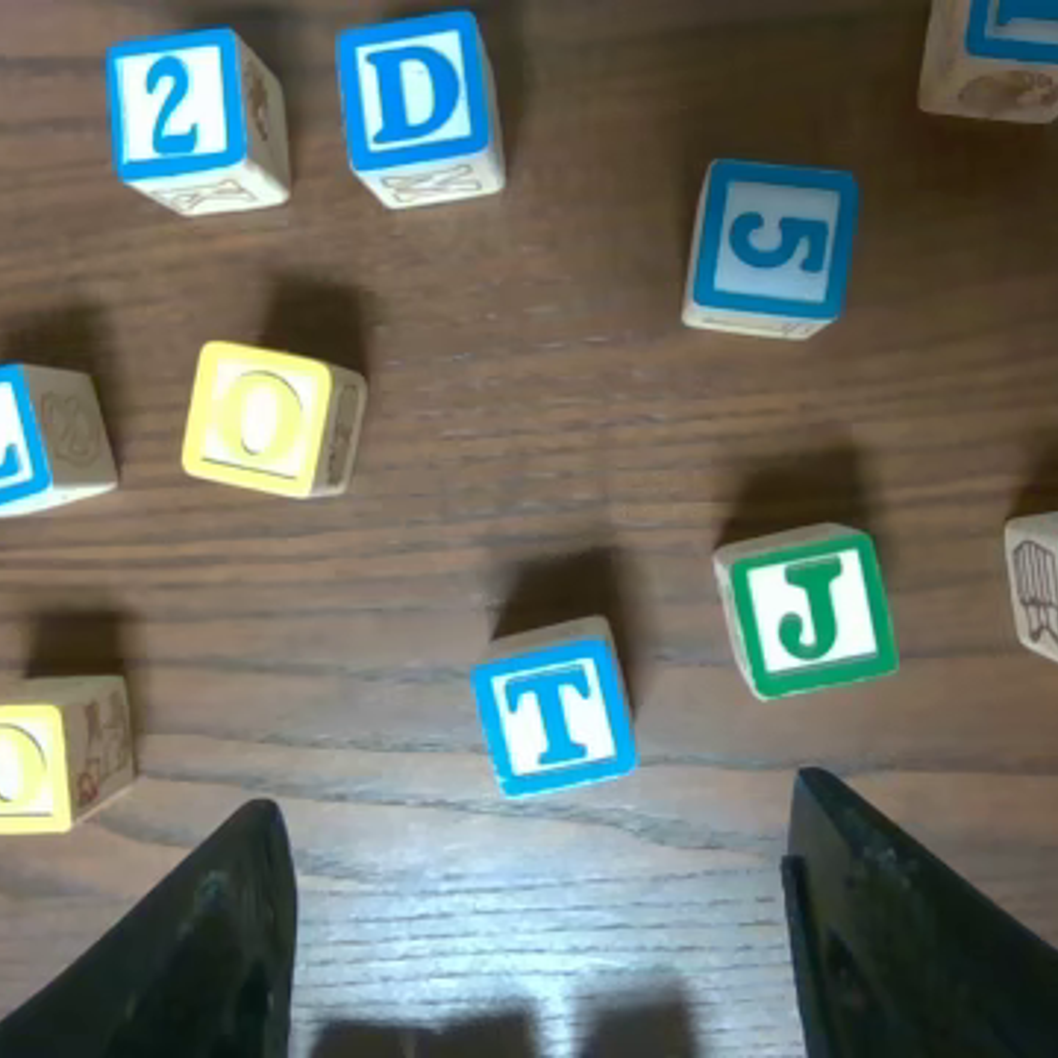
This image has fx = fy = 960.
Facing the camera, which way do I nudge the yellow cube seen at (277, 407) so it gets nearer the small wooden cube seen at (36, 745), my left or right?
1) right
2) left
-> 1
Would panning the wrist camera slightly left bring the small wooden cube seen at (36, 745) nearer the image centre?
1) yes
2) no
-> 1
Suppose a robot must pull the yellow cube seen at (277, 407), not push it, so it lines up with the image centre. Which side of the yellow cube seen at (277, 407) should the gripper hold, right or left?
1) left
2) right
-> 2
